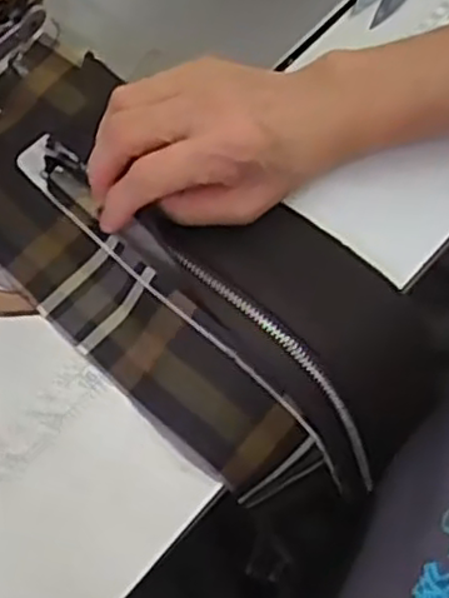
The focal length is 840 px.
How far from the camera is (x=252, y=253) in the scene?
1.318 feet

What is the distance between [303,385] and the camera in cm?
38.6

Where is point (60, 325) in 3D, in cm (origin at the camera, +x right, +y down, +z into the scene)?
(-7.7, 1.3, 38.2)

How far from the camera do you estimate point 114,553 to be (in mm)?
350

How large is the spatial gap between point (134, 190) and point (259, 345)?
8.8 cm

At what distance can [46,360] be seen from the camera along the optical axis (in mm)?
375

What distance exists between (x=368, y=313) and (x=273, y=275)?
1.86 inches

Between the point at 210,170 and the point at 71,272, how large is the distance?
0.270 feet

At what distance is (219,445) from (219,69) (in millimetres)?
171

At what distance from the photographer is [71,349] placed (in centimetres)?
37.7

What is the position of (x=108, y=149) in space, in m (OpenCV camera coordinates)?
(-0.052, -0.066, 0.369)

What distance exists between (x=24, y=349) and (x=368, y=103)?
195 millimetres

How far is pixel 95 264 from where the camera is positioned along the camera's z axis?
39.4 centimetres

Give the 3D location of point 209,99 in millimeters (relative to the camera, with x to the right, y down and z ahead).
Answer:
(-8, -87, 371)

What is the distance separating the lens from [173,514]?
1.176 feet

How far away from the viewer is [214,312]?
1.235ft

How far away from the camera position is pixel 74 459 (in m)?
0.360
